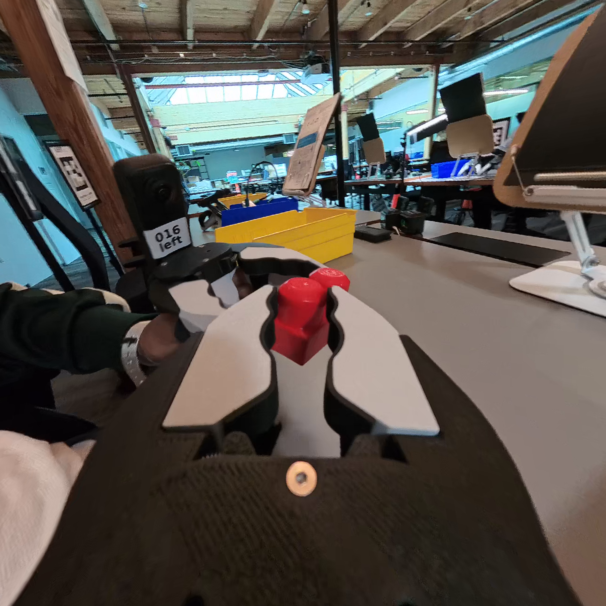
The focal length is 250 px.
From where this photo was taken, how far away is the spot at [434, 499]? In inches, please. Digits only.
1.9
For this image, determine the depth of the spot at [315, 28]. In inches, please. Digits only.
186.8
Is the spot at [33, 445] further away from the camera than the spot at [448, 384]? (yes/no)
Yes.
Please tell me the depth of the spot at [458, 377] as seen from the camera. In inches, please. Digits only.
10.1
